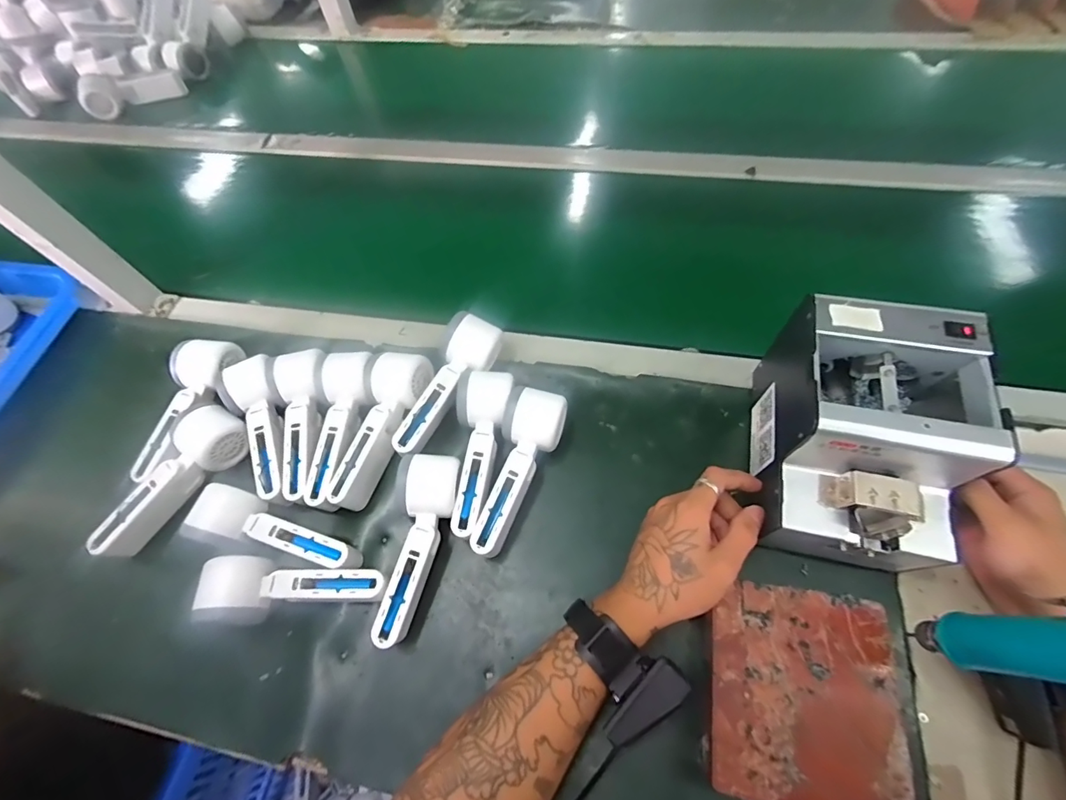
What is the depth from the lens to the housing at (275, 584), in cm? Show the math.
Edge pixels: (198, 582), (385, 579)
Real span across the line of sight ≈ 17.1 cm
Span in the image = √((385 − 198)² + (582 − 579)²) = 187 px
Focal length ≈ 470 px
Depth = focal length × real span ÷ span in the image = 470 × 17.1 ÷ 187 = 43.0 cm
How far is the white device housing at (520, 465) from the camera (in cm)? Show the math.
Edge pixels: (545, 391), (489, 558)
Real span across the line of sight ≈ 17.1 cm
Span in the image = √((545 − 489)² + (558 − 391)²) = 176 px
Depth = focal length × real span ÷ span in the image = 470 × 17.1 ÷ 176 = 45.7 cm
